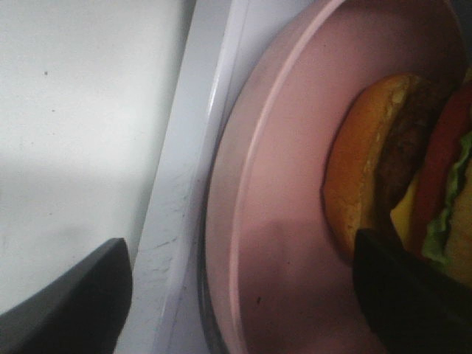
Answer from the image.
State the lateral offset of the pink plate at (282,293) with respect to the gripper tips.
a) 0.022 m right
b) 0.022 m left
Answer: a)
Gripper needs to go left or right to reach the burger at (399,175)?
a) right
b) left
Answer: a)
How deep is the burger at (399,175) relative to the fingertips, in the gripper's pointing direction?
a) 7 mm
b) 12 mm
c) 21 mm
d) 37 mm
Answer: d)
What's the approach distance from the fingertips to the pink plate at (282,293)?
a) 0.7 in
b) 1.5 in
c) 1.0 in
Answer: b)
